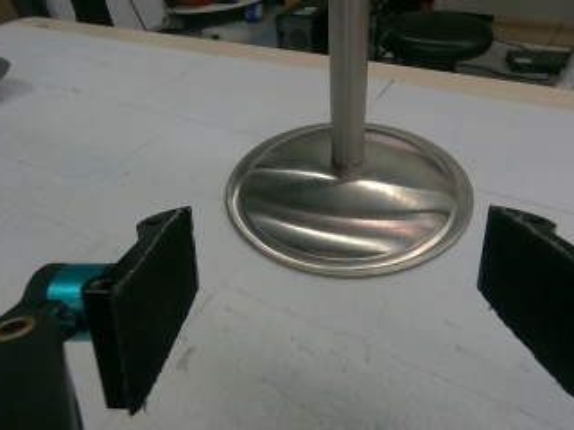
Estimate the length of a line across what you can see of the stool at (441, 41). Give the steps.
Physical size ≈ 28.9 cm
Endpoints: (381, 41), (492, 41)
Size in pixels = 492 − 381 = 111 px
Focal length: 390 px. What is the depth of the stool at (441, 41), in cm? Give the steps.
Depth = focal length × physical size / size in pixels = 390 × 28.9 / 111 = 101.5 cm
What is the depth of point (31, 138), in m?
0.310
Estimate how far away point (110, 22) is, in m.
1.264
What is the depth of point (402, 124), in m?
0.291
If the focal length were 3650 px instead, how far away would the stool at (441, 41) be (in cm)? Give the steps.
Depth = focal length × physical size / size in pixels = 3650 × 28.9 / 111 = 950.3 cm
